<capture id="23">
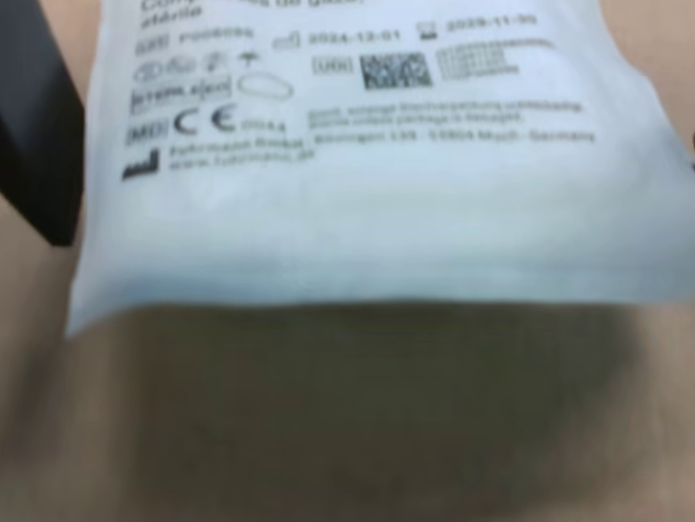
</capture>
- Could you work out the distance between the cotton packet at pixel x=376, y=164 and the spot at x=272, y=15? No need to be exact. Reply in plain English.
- The distance separating the cotton packet at pixel x=376, y=164 and the spot at x=272, y=15 is roughly 3cm.
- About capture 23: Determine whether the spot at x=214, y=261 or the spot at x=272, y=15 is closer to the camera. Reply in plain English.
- For the spot at x=214, y=261 versus the spot at x=272, y=15, closer to the camera is the spot at x=214, y=261.
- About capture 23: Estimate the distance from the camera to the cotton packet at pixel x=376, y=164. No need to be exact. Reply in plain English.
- Looking through the camera, the cotton packet at pixel x=376, y=164 is about 10cm away.
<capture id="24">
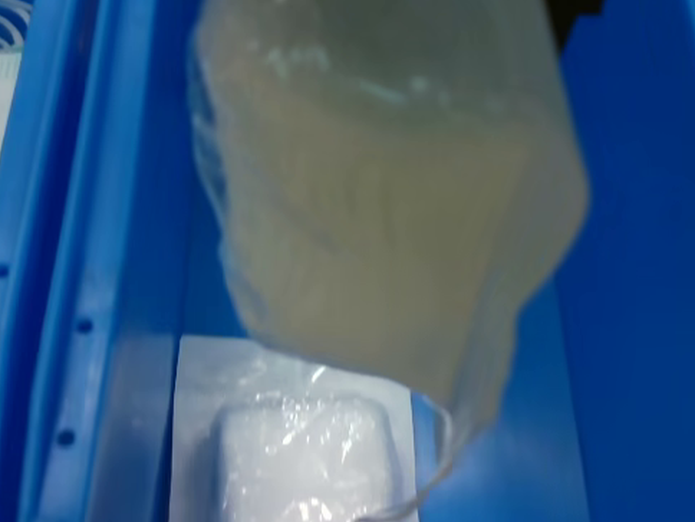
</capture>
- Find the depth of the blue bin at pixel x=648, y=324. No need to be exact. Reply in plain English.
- The range from the camera to the blue bin at pixel x=648, y=324 is 26cm.
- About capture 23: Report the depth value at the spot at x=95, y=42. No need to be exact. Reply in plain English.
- The camera is separated from the spot at x=95, y=42 by 15cm.
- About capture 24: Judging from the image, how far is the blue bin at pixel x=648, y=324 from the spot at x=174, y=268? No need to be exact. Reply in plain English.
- A string stretched from the blue bin at pixel x=648, y=324 to the spot at x=174, y=268 would measure 14cm.
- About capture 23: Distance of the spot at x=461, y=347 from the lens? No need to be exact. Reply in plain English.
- The spot at x=461, y=347 has a depth from the camera of 12cm.
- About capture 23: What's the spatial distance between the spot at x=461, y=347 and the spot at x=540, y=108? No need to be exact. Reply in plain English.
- Going straight from the spot at x=461, y=347 to the spot at x=540, y=108 covers 3cm.
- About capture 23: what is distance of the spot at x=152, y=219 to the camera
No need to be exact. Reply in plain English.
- The camera sees the spot at x=152, y=219 at a depth of 9cm.
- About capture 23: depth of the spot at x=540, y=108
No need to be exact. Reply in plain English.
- The spot at x=540, y=108 is at a depth of 10cm.
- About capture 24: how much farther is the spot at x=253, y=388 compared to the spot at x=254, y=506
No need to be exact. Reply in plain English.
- The front-to-back separation from the spot at x=254, y=506 back to the spot at x=253, y=388 is 5cm.
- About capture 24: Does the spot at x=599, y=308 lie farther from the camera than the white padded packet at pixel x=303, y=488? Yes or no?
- Yes.
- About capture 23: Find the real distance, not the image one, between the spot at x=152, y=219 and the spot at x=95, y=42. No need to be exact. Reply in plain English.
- From the spot at x=152, y=219 to the spot at x=95, y=42 it is 7cm.
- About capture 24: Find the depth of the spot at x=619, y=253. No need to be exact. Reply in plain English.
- The spot at x=619, y=253 has a depth from the camera of 28cm.
